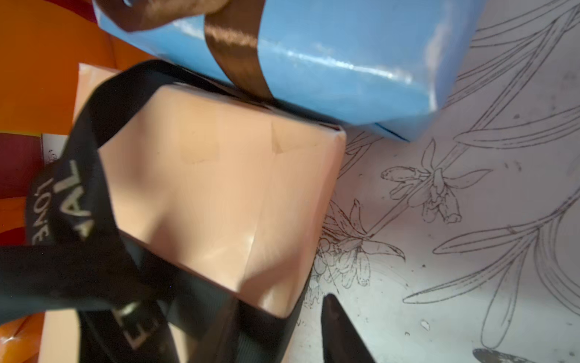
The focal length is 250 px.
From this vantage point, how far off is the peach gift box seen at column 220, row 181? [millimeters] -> The peach gift box seen at column 220, row 181 sits about 95mm away.
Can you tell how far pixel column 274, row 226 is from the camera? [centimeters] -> I'd estimate 9.1cm.
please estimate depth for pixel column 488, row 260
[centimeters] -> Close to 12.3cm.
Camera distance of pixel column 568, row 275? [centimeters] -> That's 11.4cm.
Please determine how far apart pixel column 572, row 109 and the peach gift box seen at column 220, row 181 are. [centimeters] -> The distance is about 15.0cm.
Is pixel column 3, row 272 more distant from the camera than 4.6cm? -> yes
